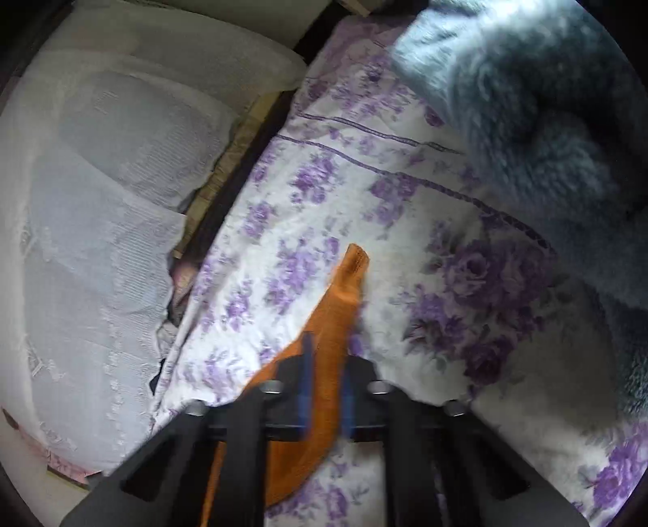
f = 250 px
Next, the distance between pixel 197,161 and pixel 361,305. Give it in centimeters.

45.7

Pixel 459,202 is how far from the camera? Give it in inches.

4.0

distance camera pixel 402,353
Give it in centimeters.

9.9

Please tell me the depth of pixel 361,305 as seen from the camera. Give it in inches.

4.9

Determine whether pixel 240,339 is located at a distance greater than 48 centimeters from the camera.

nope

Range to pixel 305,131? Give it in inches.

8.7

